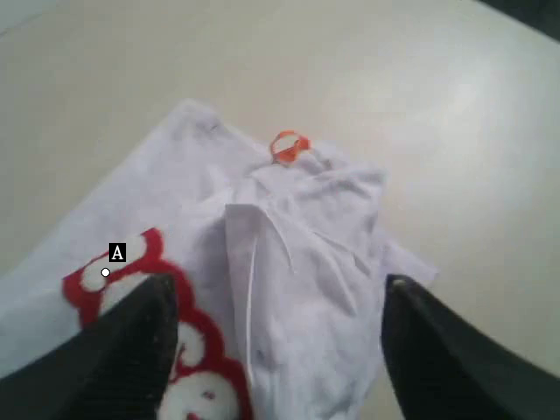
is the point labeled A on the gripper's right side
No.
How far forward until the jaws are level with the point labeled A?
Approx. 15.2 centimeters.
